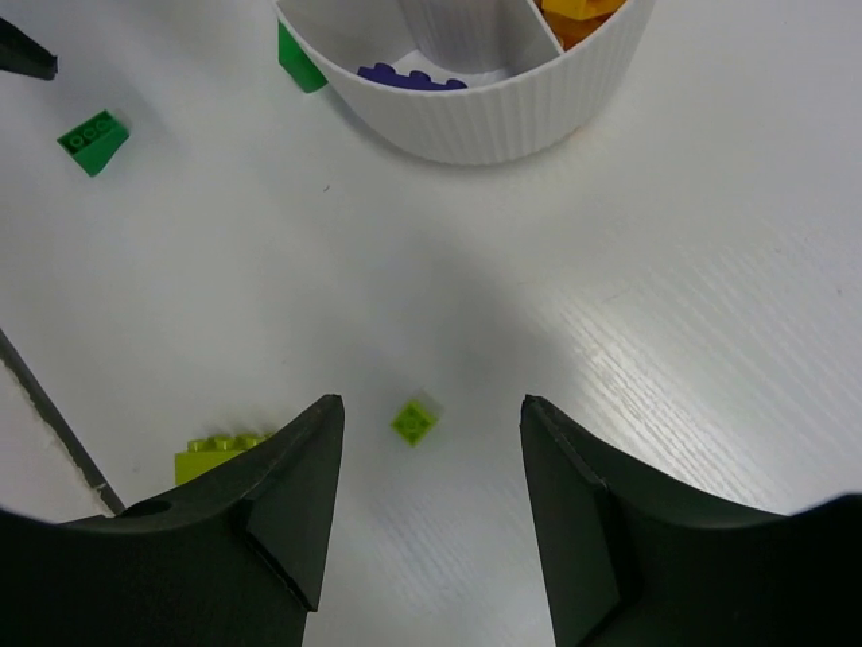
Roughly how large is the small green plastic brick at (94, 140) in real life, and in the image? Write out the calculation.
Physical size ~ 3.2 cm
Edges: (74, 160), (116, 120)
Size in the image = sqrt((116 - 74)**2 + (160 - 120)**2) = 58 px
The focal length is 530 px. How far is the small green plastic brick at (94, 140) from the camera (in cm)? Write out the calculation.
Depth = focal length * physical size / size in the image = 530 * 3.2 / 58 = 29.2 cm
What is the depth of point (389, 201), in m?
0.270
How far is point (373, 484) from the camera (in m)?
0.264
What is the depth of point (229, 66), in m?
0.290
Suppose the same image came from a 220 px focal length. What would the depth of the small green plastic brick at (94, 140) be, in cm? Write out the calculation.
Depth = focal length * physical size / size in the image = 220 * 3.2 / 58 = 12.1 cm
